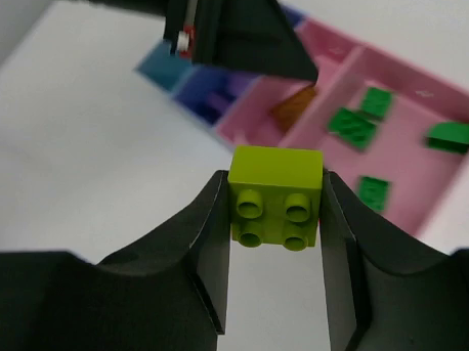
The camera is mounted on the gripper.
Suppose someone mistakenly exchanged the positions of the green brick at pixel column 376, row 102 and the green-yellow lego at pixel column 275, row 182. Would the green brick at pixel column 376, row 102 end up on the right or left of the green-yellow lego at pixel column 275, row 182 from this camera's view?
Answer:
left
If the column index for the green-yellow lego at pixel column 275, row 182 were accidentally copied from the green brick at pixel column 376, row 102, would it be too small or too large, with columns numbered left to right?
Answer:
too large
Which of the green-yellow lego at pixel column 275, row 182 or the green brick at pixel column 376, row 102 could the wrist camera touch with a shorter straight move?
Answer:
the green-yellow lego
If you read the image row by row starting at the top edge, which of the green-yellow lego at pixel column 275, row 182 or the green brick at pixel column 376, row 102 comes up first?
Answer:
the green brick
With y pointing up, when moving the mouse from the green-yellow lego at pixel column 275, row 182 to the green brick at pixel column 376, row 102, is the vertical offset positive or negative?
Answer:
positive
